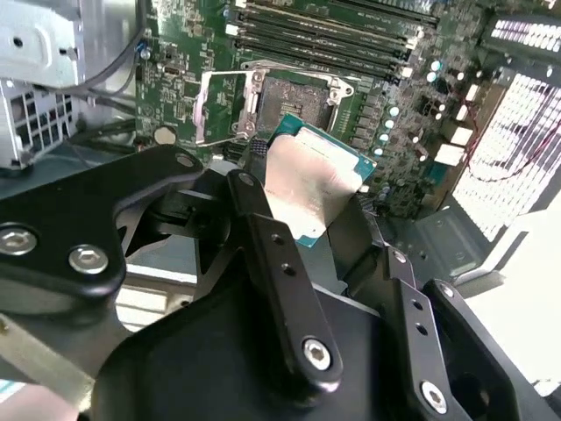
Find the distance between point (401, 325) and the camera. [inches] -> Around 3.2 in.
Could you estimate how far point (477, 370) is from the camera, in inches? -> Around 3.5 in.
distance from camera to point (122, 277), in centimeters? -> Around 6.5 cm.
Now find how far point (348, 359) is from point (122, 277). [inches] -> Around 1.9 in.
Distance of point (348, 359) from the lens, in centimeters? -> Around 7.2 cm.
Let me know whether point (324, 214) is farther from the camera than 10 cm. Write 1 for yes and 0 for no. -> 1
